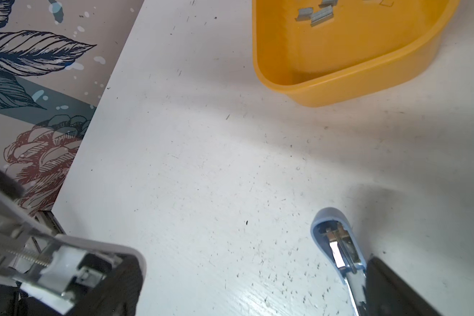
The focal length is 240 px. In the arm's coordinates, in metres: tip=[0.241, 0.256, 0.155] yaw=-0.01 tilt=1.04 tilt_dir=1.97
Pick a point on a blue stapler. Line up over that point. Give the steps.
Blue stapler: pixel (337, 241)
Going straight down, the gripper lands at: (336, 261)
Offset right in the image ≈ 0.005 m
Offset up in the image ≈ 0.013 m
Image right, in the arm's axes = (cos(yaw), sin(yaw)) = (cos(-0.01), sin(-0.01)) = (1.000, -0.010)
Image up, in the arm's axes = (-sin(yaw), cos(yaw)) = (0.010, 1.000)
Move = offset right · image right + offset up · image up = 0.005 · (1.000, -0.010) + 0.013 · (0.010, 1.000) = (0.005, 0.013) m
Target = tip + move = (0.241, 0.256) + (0.005, 0.013) = (0.246, 0.269) m
Length of the move = √(0.005² + 0.013²) = 0.014 m
Lined up before moving (within 0.02 m)? 0.014 < 0.02, so yes
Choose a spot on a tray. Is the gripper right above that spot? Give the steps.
Tray: pixel (349, 86)
Going straight down, the gripper lands at: (336, 261)
Offset right in the image ≈ 0.036 m
Offset up in the image ≈ 0.123 m
Image right, in the arm's axes = (cos(yaw), sin(yaw)) = (cos(-0.01), sin(-0.01)) = (1.000, -0.010)
Image up, in the arm's axes = (-sin(yaw), cos(yaw)) = (0.010, 1.000)
Move = offset right · image right + offset up · image up = 0.036 · (1.000, -0.010) + 0.123 · (0.010, 1.000) = (0.037, 0.123) m
Target = tip + move = (0.241, 0.256) + (0.037, 0.123) = (0.278, 0.379) m
Length of the move = √(0.037² + 0.123²) = 0.128 m
Lined up (within 0.02 m)? 0.128 ≥ 0.02, so no
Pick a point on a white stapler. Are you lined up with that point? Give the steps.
White stapler: pixel (20, 244)
Going straight down, the gripper lands at: (336, 261)
Offset right in the image ≈ -0.050 m
Offset up in the image ≈ 0.008 m
Image right, in the arm's axes = (cos(yaw), sin(yaw)) = (cos(-0.01), sin(-0.01)) = (1.000, -0.010)
Image up, in the arm's axes = (-sin(yaw), cos(yaw)) = (0.010, 1.000)
Move = offset right · image right + offset up · image up = -0.050 · (1.000, -0.010) + 0.008 · (0.010, 1.000) = (-0.050, 0.009) m
Target = tip + move = (0.241, 0.256) + (-0.050, 0.009) = (0.191, 0.265) m
Length of the move = √((-0.050)² + 0.009²) = 0.051 m
Lined up (within 0.02 m)? 0.051 ≥ 0.02, so no
